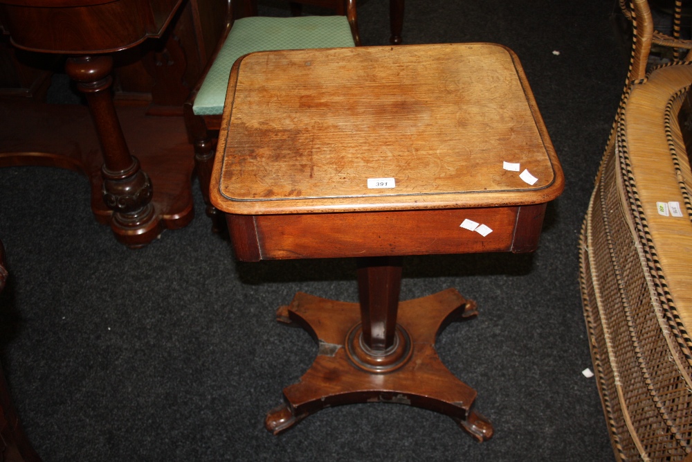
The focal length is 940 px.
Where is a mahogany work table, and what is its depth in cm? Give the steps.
Position in the image: (382, 199)
Opposite edges: (368, 401), (390, 46)
Size in the image = √((390 − 368)² + (401 − 46)²) = 356 px
True size ≈ 61.3 cm
Distance = focal length × true size / size in the image = 940 × 61.3 / 356 = 161.9 cm
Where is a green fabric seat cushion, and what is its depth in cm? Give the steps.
Position in the image: (266, 41)
Opposite edges: (195, 98), (344, 16)
Size in the image = √((344 − 195)² + (98 − 16)²) = 170 px
True size ≈ 41.4 cm
Distance = focal length × true size / size in the image = 940 × 41.4 / 170 = 228.9 cm
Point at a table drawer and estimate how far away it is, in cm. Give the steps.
Position in the image: (385, 234)
Opposite edges: (232, 237), (540, 228)
Size in the image = √((540 − 232)² + (237 − 228)²) = 308 px
True size ≈ 51.3 cm
Distance = focal length × true size / size in the image = 940 × 51.3 / 308 = 156.6 cm
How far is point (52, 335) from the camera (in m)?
2.264
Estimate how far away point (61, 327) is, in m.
2.282
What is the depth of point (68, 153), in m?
2.677
